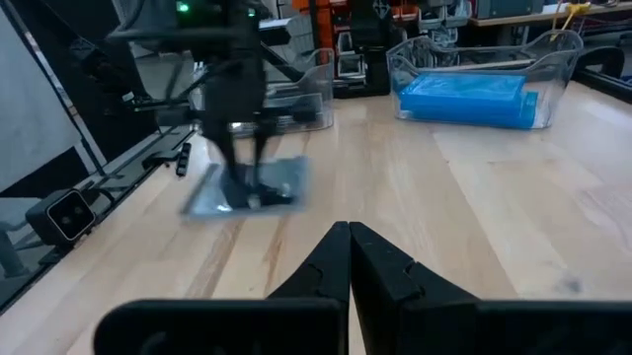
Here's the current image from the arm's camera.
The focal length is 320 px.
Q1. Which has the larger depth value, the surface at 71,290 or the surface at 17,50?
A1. surface at 17,50

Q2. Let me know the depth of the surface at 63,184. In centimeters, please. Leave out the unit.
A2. 218.7

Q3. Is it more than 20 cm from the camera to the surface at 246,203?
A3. Yes.

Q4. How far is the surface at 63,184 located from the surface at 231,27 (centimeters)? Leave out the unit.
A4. 253.9

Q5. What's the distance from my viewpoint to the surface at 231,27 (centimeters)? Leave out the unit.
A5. 28.6

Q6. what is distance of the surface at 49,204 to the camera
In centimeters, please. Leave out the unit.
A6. 32.3

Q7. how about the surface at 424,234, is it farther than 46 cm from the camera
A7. No.

